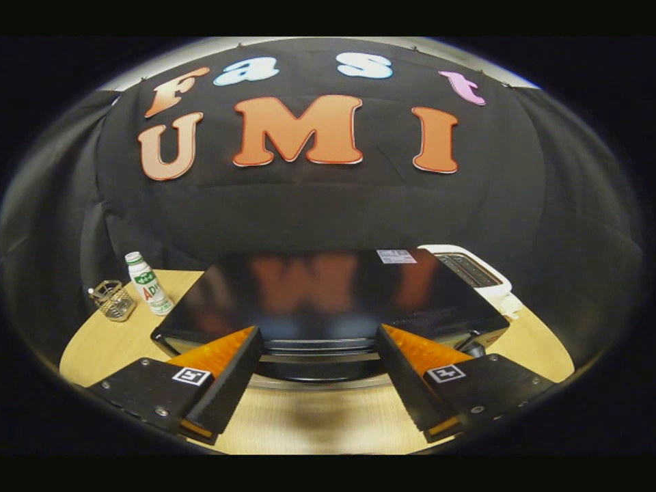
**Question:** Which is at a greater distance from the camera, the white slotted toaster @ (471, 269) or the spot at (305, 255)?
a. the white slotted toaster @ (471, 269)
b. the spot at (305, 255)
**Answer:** a.

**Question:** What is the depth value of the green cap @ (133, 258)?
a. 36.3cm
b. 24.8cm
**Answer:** a.

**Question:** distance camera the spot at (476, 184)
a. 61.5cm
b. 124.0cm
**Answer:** a.

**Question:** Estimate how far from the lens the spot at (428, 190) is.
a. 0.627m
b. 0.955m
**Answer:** a.

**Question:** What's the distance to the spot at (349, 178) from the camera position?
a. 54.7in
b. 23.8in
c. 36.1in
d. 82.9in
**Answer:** b.

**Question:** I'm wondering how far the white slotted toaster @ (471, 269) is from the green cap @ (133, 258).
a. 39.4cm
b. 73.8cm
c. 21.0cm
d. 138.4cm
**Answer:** b.

